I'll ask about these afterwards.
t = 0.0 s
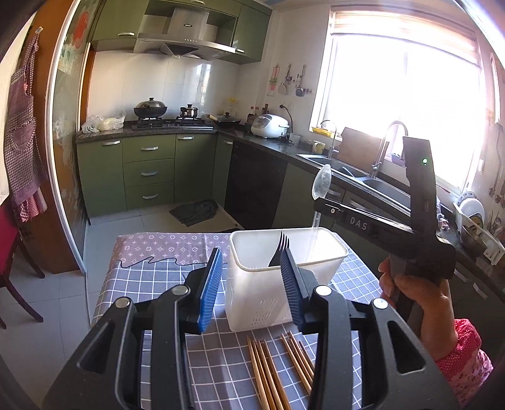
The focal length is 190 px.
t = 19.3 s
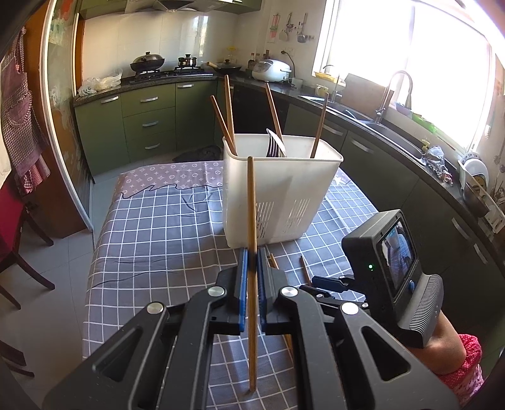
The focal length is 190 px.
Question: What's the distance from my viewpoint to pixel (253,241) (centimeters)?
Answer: 11.9

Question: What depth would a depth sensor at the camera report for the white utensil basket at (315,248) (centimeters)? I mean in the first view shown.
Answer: 27.3

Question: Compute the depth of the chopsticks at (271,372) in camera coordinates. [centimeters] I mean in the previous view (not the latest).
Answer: 19.8

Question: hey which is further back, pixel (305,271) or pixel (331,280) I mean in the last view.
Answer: pixel (305,271)

